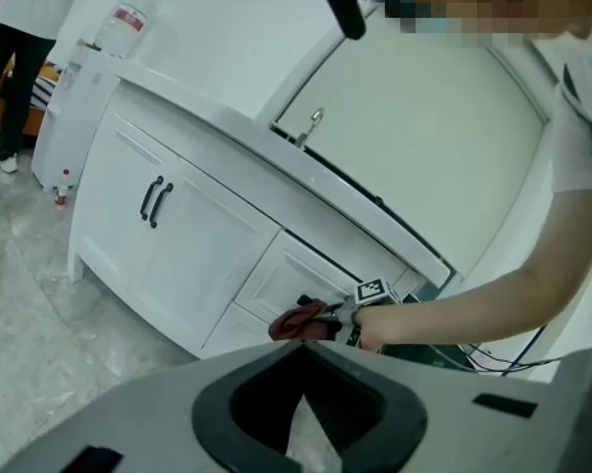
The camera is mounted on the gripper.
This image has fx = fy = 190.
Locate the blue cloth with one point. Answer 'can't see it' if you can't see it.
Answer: can't see it
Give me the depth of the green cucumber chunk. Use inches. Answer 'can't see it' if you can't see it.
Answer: can't see it
